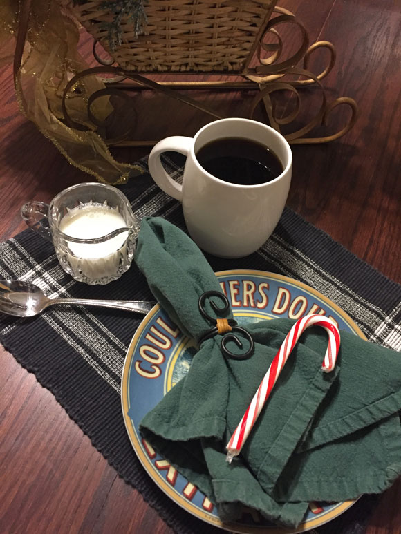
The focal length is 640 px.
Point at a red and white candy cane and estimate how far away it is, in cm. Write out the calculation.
Position in the image: (277, 370)
Edge pixels: (227, 460), (327, 318)
Size in the image = sqrt((327 - 227)**2 + (460 - 318)**2) = 174 px
Actual size ~ 13.2 cm
Distance = focal length * actual size / size in the image = 640 * 13.2 / 174 = 48.6 cm
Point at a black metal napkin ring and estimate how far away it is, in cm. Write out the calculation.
Position in the image: (224, 327)
Edge pixels: (203, 293), (245, 359)
Size in the image = sqrt((245 - 203)**2 + (359 - 293)**2) = 78 px
Actual size ~ 6.4 cm
Distance = focal length * actual size / size in the image = 640 * 6.4 / 78 = 52.5 cm
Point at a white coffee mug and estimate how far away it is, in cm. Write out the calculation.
Position in the image: (225, 199)
Edge pixels: (196, 135), (259, 246)
Size in the image = sqrt((259 - 196)**2 + (246 - 135)**2) = 128 px
Actual size ~ 11.4 cm
Distance = focal length * actual size / size in the image = 640 * 11.4 / 128 = 57.0 cm
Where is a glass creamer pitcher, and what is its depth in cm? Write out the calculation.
Position in the image: (87, 231)
Edge pixels: (30, 202), (131, 260)
Size in the image = sqrt((131 - 30)**2 + (260 - 202)**2) = 116 px
Actual size ~ 10.7 cm
Distance = focal length * actual size / size in the image = 640 * 10.7 / 116 = 59.0 cm
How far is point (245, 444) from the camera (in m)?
0.471
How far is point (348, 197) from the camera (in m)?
0.677
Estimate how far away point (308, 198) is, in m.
0.671
